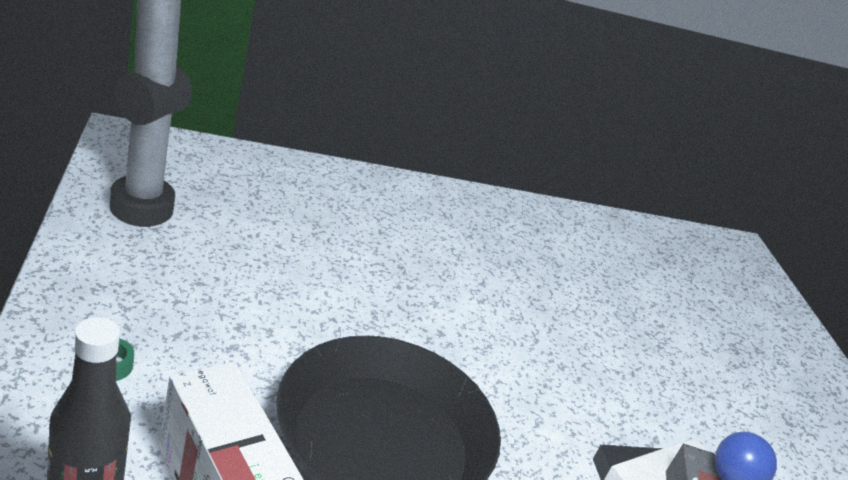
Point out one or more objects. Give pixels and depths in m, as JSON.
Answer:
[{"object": "bottle", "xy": [91, 411], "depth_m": 0.648}]

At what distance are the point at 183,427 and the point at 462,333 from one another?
0.43 meters

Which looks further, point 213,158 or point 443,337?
point 213,158

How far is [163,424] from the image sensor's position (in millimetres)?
821

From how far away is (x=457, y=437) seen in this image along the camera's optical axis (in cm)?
95.6

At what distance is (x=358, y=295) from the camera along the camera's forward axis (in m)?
1.12

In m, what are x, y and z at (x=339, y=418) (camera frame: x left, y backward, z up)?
(0.091, -0.932, -0.192)

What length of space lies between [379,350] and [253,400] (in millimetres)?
230

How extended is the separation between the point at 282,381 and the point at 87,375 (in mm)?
286

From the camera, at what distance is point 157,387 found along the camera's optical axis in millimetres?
905

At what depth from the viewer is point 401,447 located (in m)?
0.92

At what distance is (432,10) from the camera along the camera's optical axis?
14.492ft

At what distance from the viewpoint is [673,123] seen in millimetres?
4031

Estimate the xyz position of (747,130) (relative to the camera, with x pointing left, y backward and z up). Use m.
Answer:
(-1.579, -4.219, 0.535)

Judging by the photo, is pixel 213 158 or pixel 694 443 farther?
pixel 213 158

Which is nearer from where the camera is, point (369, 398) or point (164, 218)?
point (369, 398)

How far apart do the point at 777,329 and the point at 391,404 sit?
683mm

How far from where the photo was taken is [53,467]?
0.68m
